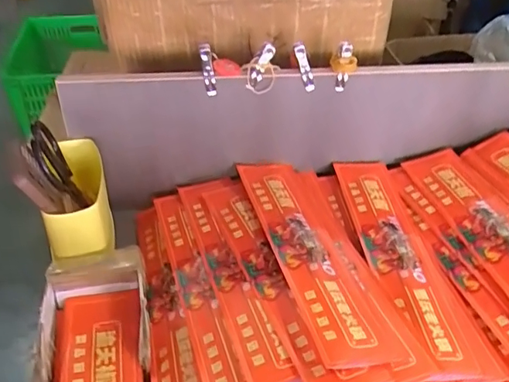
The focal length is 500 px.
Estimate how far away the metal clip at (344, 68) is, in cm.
62.4
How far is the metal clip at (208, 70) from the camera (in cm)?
61.4
